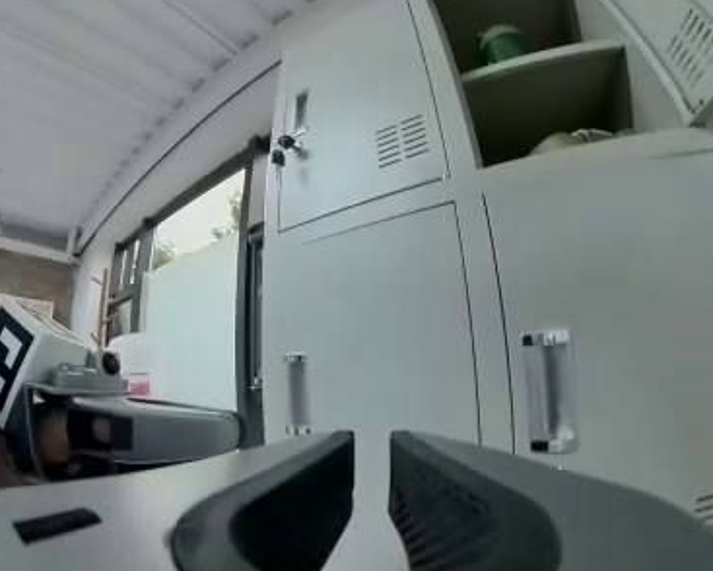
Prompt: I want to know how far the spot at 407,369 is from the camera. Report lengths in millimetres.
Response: 293 millimetres

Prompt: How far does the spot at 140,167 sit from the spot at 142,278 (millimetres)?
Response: 1093 millimetres

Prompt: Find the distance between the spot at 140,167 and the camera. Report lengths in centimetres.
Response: 217.9 centimetres

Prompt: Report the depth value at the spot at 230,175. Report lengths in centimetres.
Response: 212.9 centimetres

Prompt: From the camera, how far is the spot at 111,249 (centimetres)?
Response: 329.6 centimetres

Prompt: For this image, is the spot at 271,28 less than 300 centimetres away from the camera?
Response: yes

